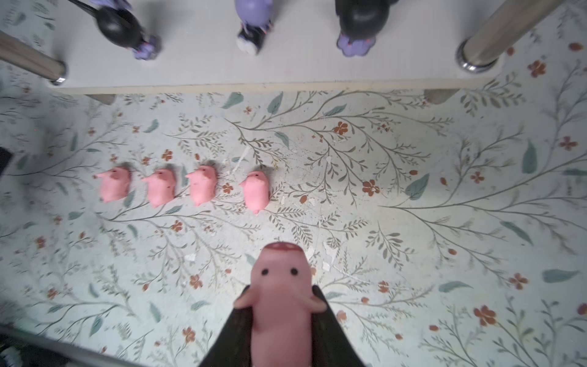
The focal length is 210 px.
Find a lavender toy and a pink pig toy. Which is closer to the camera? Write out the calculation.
Lavender toy: at (261, 13), depth ≈ 18.6 cm
Pink pig toy: at (160, 181), depth ≈ 26.7 cm
Comparison: 18.6 < 26.7
Answer: lavender toy
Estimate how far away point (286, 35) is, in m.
0.207
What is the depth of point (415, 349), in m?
0.219
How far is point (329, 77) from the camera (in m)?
0.195
